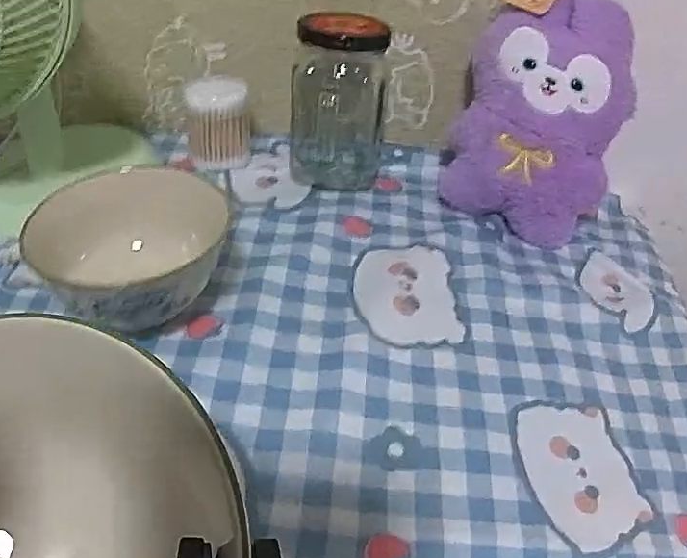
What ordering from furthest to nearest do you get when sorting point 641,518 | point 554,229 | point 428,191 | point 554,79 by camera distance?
point 428,191 → point 554,229 → point 554,79 → point 641,518

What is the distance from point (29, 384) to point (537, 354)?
322mm

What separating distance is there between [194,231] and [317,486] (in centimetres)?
17.5

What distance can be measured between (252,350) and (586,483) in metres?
0.214

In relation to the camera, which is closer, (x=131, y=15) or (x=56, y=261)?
(x=56, y=261)

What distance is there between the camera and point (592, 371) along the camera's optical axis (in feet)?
1.230

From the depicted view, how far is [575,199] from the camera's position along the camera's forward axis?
45.3cm

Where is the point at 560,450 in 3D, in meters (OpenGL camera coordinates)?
(0.130, -0.093, -0.322)

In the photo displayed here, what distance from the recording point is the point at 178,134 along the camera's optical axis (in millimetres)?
563

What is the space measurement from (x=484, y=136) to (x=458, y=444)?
0.256m

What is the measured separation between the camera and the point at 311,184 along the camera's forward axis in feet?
1.656

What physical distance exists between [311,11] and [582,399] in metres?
0.381

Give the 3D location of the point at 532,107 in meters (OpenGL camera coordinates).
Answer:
(0.149, 0.137, -0.434)

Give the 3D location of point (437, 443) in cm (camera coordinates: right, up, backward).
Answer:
(5.3, -8.8, -31.5)

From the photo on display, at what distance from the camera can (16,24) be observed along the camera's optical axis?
0.293 metres

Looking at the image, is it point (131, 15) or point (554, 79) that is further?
point (131, 15)

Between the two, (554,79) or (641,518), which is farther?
(554,79)

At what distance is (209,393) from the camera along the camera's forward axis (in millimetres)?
324

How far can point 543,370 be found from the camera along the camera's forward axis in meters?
0.369

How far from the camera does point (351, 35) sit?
1.371ft

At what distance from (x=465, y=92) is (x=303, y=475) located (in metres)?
0.395

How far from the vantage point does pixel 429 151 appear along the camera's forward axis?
56.7 cm

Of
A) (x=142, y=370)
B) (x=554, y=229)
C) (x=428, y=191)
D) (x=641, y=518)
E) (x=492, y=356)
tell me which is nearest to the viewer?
(x=142, y=370)
